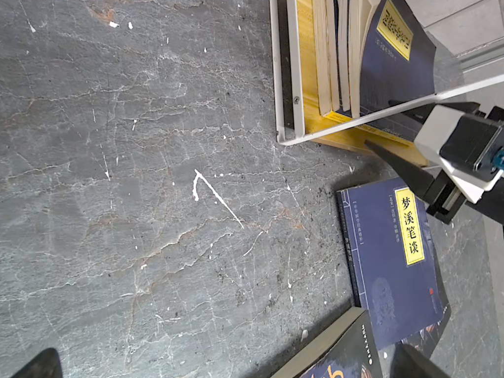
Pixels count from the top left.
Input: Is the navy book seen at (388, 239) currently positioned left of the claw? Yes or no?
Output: no
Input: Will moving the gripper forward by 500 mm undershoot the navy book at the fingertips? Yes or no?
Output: no
